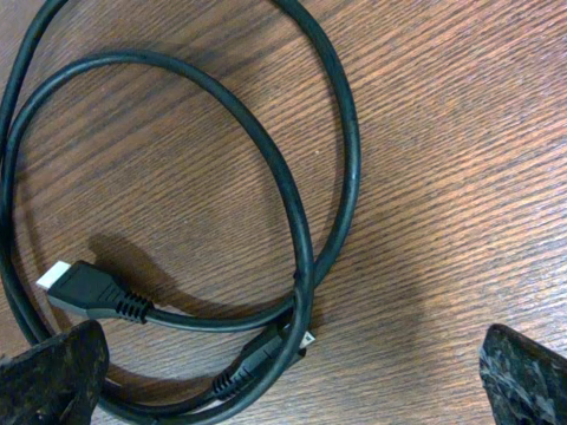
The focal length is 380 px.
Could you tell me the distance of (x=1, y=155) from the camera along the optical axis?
198 mm

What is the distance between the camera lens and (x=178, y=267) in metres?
0.164

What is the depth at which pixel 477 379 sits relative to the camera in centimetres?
12.0

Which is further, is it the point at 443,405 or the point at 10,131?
the point at 10,131

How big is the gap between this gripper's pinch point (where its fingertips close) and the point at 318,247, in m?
0.051

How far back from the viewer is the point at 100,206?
18.0cm

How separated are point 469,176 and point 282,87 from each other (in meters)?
0.072

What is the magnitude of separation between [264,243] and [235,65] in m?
0.070

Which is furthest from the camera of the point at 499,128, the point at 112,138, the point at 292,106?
the point at 112,138

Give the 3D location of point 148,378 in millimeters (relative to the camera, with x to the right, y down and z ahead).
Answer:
(-61, 75, 173)

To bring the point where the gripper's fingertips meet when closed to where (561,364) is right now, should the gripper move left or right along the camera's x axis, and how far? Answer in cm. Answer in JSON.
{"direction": "right", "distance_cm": 5.1}

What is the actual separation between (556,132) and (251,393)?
0.434 feet

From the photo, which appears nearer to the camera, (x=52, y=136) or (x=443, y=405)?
(x=443, y=405)

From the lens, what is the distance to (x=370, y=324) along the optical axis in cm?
13.3

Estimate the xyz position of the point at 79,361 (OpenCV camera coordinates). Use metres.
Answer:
(-0.044, 0.033, 0.085)

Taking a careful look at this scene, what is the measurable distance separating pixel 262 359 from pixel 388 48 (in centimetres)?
11.8

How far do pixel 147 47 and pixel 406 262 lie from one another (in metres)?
0.139

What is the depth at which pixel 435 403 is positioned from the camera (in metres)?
0.125

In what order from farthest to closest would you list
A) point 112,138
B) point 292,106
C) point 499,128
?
point 112,138, point 292,106, point 499,128

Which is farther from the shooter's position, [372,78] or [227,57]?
[227,57]

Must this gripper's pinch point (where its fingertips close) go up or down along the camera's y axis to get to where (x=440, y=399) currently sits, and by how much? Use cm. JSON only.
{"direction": "down", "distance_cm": 2.7}

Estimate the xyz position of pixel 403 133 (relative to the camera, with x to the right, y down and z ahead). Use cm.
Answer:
(4.0, -2.6, 12.6)

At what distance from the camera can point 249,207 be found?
0.150m

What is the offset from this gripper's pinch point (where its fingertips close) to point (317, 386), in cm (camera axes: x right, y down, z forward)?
(1.0, 3.0, 4.7)

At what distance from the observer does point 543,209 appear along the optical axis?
0.111 m

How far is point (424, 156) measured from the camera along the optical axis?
12.4cm

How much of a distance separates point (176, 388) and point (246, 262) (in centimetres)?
6.7
